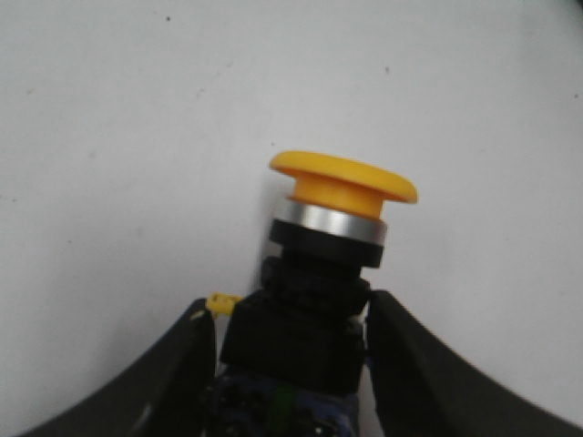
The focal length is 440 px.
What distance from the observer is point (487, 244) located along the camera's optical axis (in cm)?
14.2

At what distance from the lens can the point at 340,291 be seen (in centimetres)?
9.7

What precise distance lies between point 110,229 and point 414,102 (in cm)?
9.9

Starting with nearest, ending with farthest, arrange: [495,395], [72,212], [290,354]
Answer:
[495,395]
[290,354]
[72,212]

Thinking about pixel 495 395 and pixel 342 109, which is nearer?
pixel 495 395

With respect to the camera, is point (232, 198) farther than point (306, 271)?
Yes

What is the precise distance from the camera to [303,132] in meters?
0.137

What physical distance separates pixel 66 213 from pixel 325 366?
0.276 feet

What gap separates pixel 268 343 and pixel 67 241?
0.224 ft

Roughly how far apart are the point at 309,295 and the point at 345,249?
0.013m

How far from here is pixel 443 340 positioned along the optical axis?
0.140 metres

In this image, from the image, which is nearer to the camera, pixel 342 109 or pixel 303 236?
pixel 303 236

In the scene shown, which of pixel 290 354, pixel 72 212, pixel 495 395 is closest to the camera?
pixel 495 395

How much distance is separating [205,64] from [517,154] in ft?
0.337

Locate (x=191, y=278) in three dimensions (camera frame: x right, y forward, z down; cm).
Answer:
(-3.0, 13.0, 2.0)

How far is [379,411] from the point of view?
0.109 meters

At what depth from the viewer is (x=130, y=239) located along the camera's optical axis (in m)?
0.128

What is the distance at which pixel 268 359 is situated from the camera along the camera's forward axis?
0.094m

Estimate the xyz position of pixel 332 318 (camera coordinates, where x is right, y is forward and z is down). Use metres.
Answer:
(0.008, 0.099, 0.024)

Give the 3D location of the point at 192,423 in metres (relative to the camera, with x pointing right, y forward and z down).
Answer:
(-0.021, 0.094, 0.045)

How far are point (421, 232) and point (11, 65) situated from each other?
0.422 ft

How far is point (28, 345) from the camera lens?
0.123 m

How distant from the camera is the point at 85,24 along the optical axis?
12.8 centimetres
